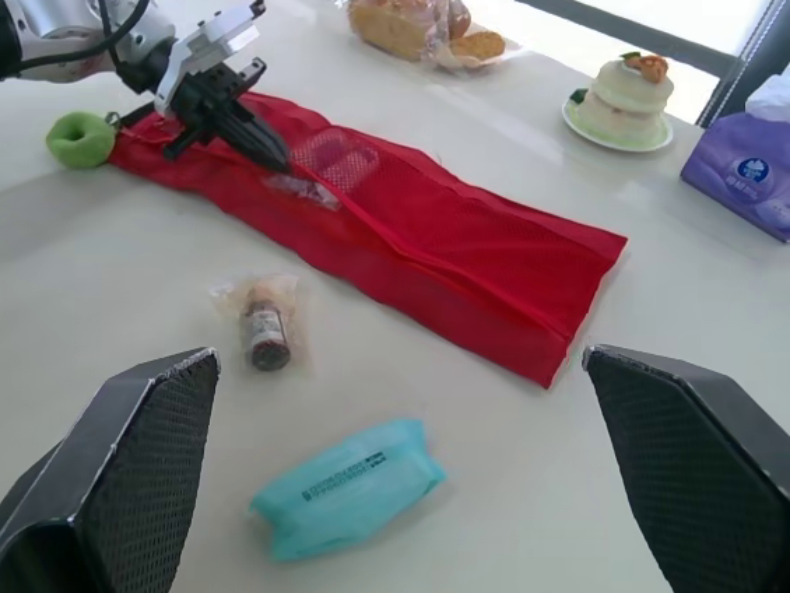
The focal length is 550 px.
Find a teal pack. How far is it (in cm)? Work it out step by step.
Location: (337, 497)
Endpoints: (273, 535), (426, 449)
Apparent size = √((426 − 273)² + (535 − 449)²) = 176 px
Real size ≈ 9.3 cm
Distance = focal length × real size ÷ apparent size = 550 × 9.3 ÷ 176 = 29.1 cm
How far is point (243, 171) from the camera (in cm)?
47.1
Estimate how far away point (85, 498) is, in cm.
5.8
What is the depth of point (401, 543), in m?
0.285
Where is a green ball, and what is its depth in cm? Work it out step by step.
Location: (80, 140)
Endpoints: (55, 123), (106, 157)
Apparent size = √((106 − 55)² + (157 − 123)²) = 61 px
Real size ≈ 5.6 cm
Distance = focal length × real size ÷ apparent size = 550 × 5.6 ÷ 61 = 50.5 cm
